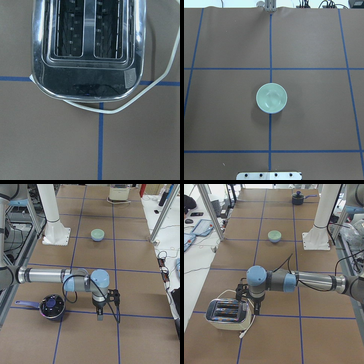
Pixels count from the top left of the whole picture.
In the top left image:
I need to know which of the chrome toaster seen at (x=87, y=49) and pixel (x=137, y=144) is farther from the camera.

pixel (x=137, y=144)

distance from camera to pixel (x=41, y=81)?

about 0.23 metres

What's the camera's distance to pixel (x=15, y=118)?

about 0.41 metres

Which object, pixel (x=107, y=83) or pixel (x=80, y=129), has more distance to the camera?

pixel (x=80, y=129)

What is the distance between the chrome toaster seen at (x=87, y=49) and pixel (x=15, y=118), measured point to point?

about 0.27 metres

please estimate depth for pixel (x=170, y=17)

about 0.44 metres

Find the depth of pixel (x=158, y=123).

about 0.42 metres

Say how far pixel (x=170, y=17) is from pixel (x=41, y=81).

about 0.38 metres

